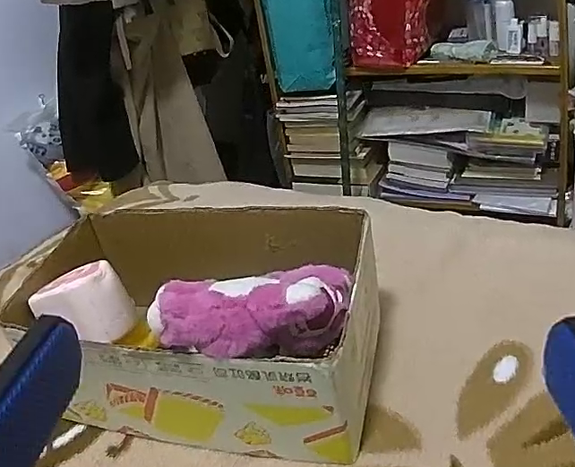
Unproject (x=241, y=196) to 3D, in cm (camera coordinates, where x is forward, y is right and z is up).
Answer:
(73.9, -6.2, 4.9)

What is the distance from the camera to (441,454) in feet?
1.106

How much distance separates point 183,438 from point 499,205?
1.000m

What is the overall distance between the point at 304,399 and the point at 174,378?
0.081 m

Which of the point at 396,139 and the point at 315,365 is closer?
the point at 315,365

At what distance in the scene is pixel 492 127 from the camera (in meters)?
1.150

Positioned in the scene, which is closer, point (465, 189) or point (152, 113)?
point (465, 189)

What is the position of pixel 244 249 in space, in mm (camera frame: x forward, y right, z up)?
(442, -35, -13)

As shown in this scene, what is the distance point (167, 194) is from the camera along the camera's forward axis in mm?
805

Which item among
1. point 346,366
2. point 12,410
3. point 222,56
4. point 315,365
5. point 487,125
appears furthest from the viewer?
point 222,56

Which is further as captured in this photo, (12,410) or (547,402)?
(547,402)

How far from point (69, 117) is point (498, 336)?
114.5cm

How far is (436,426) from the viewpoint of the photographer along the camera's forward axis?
1.172ft

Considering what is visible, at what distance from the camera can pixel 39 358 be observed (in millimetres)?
95

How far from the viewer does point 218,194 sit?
74.5cm

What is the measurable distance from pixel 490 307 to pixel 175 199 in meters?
0.471

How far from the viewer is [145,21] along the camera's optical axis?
119.6cm

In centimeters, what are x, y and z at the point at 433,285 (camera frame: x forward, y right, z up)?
(49.1, 13.2, -4.9)

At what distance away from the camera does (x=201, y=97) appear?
1.348 m

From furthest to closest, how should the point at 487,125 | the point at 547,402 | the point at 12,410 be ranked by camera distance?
1. the point at 487,125
2. the point at 547,402
3. the point at 12,410

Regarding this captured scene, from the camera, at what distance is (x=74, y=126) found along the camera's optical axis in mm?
1260

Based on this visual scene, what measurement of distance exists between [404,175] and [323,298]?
3.356 feet

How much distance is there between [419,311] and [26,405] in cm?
41.2
